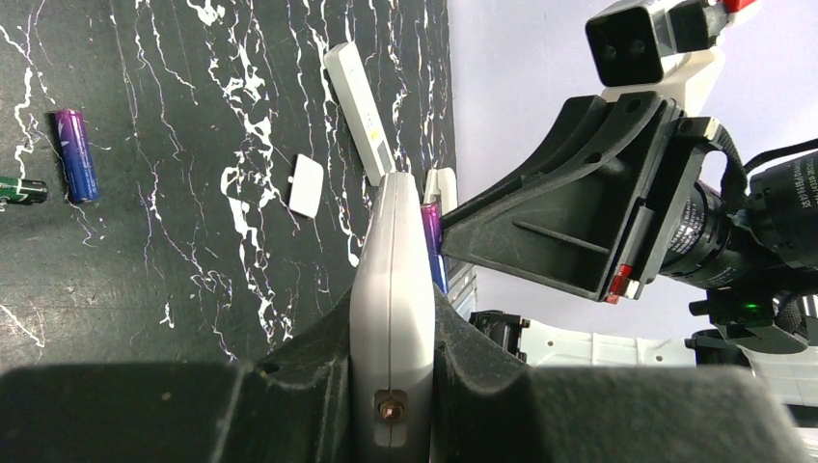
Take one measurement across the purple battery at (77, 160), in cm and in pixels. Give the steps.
Real span: about 4.3 cm
Edges: (67, 109), (86, 201)
Span in the image = sqrt((86 - 67)^2 + (201 - 109)^2) = 94 px
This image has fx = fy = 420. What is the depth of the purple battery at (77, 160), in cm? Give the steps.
Distance from the camera = focal length * real span / span in the image = 420 * 4.3 / 94 = 19.2 cm
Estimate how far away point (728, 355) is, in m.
0.449
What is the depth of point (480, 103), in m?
0.799
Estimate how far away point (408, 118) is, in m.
0.568
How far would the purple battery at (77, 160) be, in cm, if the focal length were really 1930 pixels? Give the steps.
Distance from the camera = focal length * real span / span in the image = 1930 * 4.3 / 94 = 88.3 cm
